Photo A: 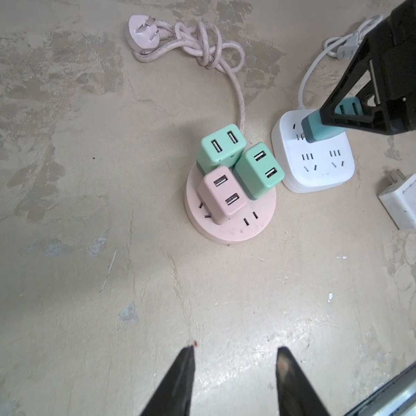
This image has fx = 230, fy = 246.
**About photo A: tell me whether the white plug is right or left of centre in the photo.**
Left.

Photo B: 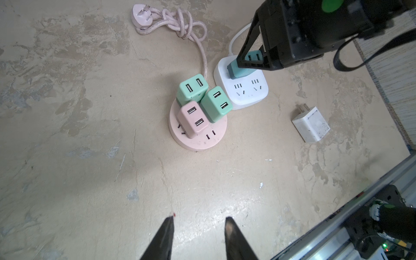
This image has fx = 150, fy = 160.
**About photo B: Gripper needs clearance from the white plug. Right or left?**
Left.

